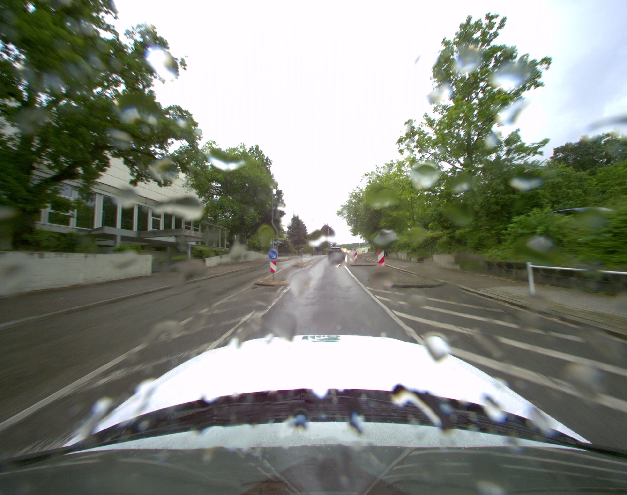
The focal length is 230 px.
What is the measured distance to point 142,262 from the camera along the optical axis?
13123 mm

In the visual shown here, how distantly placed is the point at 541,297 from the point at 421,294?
9.11 ft

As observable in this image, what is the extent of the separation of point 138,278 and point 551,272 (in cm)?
1774

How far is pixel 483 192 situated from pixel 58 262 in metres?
18.3

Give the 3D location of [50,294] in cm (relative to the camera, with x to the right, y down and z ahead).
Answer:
(-952, 170, 836)

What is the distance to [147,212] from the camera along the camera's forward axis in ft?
74.5

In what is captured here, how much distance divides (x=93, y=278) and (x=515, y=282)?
16764 millimetres

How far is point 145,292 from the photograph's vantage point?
8314 mm

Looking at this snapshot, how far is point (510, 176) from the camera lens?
10.2 m

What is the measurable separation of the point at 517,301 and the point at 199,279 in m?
12.4

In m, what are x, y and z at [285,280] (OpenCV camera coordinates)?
(-1.40, 1.46, 10.17)

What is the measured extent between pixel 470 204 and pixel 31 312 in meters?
16.9

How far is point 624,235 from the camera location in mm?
5894

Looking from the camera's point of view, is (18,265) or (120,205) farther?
(120,205)

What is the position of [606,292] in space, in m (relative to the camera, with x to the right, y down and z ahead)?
(7.12, 1.13, 5.78)

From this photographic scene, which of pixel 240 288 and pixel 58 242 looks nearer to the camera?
pixel 240 288

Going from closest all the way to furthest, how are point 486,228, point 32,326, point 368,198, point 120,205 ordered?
point 32,326, point 486,228, point 120,205, point 368,198

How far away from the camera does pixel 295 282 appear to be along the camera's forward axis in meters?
10.5

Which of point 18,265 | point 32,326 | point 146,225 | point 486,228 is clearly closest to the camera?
point 32,326

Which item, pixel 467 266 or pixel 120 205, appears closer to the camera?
pixel 467 266

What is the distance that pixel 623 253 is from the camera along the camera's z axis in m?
5.74

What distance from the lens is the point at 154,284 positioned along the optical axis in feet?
34.2

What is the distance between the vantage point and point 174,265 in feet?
66.2
